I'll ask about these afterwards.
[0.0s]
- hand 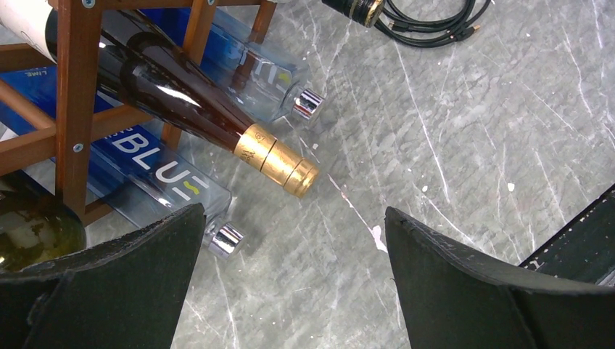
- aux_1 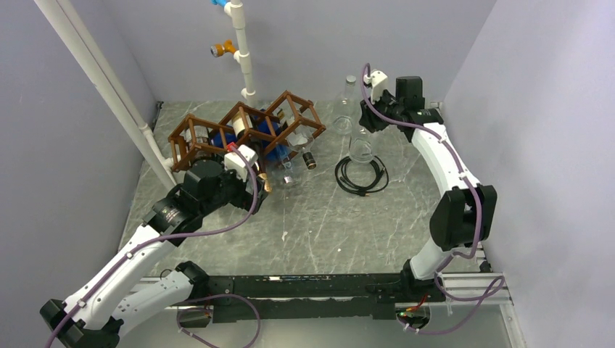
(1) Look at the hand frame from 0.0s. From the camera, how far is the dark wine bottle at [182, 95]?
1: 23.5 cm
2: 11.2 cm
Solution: 1
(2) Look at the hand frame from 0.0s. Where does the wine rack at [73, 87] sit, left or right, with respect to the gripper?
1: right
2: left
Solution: 2
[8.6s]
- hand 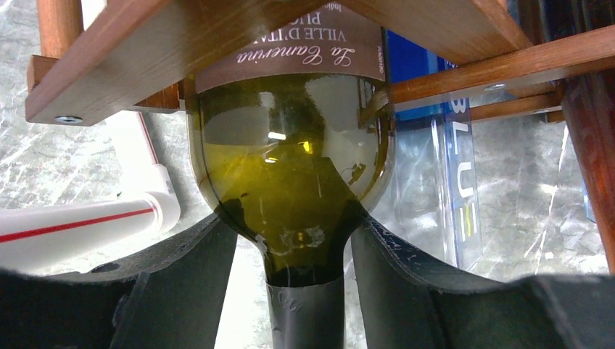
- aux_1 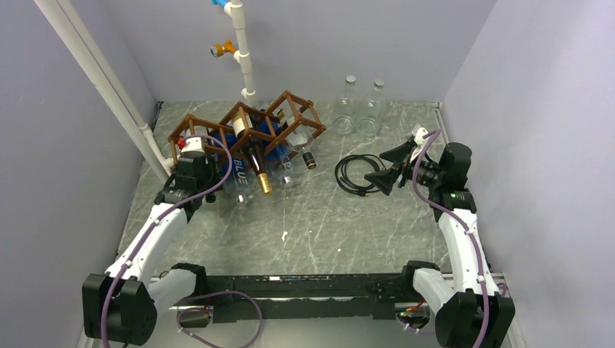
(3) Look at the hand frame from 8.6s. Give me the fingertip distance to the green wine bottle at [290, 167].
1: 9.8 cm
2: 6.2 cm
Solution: 2
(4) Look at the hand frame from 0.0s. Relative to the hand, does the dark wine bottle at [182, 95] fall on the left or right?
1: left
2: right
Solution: 1
